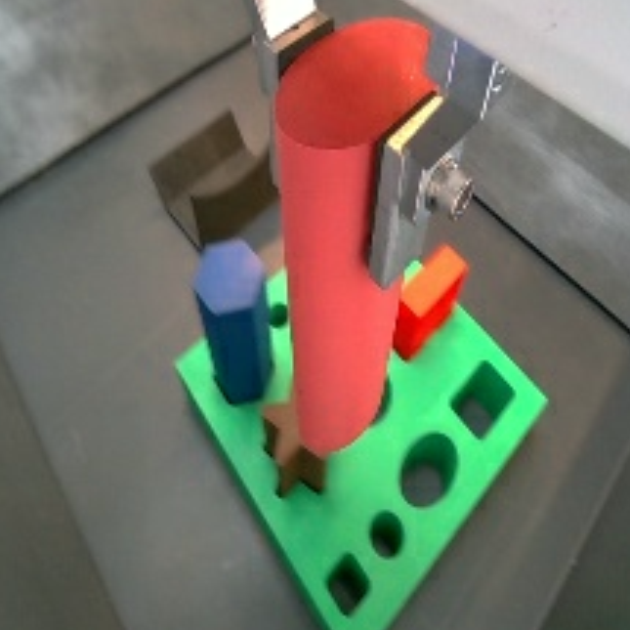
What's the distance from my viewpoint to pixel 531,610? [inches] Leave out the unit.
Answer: 14.5
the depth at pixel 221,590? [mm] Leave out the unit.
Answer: 372
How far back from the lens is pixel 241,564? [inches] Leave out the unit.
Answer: 15.0
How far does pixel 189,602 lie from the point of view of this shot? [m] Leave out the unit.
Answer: 0.367
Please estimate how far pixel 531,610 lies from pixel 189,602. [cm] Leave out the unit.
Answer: 27.4
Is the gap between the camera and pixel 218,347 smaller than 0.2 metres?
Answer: nope
